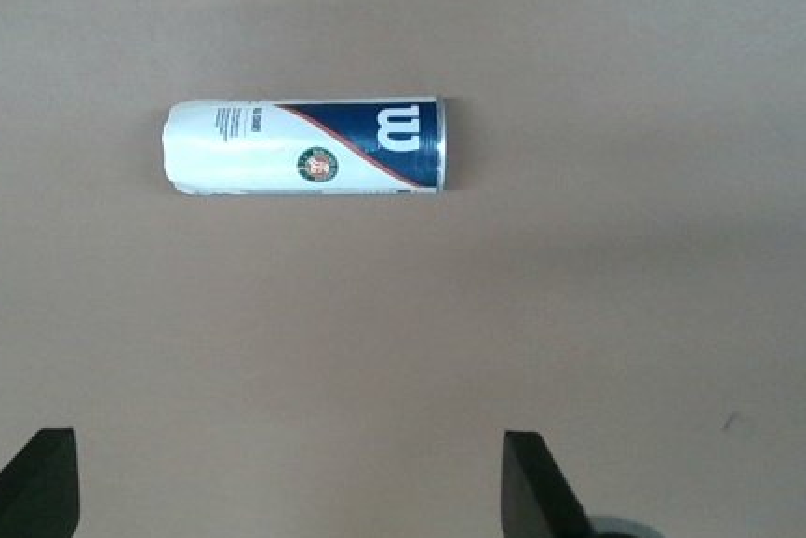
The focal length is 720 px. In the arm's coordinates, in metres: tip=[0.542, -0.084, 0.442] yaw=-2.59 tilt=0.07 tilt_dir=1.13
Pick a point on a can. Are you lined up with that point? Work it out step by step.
Can: at (224, 144)
Spot straight below the gripper: (354, 205)
Error right in the image ≈ -0.092 m
Error up in the image ≈ 0.057 m
Image right, in the arm's axes = (cos(yaw), sin(yaw)) = (cos(-2.59), sin(-2.59)) = (-0.852, -0.524)
Image up, in the arm's axes = (-sin(yaw), cos(yaw)) = (0.524, -0.852)
Move = error right × image right + error up × image up = -0.092 × (-0.852, -0.524) + 0.057 × (0.524, -0.852) = (0.108, 0.000) m
New position = tip + move = (0.542, -0.084) + (0.108, 0.000) = (0.650, -0.084) m
Length of the move = √(0.108² + 0.000²) = 0.108 m
Lined up (within 0.02 m)? 0.108 ≥ 0.02, so no
